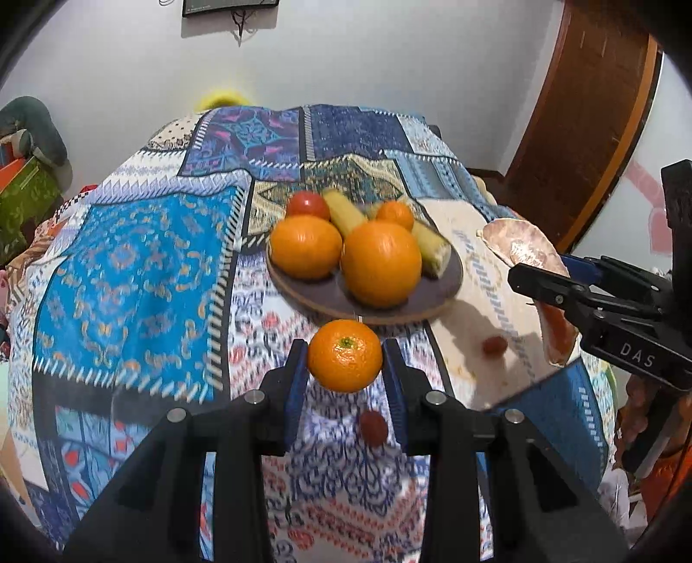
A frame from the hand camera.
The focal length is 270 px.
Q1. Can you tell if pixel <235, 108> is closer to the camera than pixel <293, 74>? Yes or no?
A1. Yes

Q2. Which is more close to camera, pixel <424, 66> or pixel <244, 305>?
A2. Pixel <244, 305>

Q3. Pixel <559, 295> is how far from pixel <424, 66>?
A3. 1521 mm

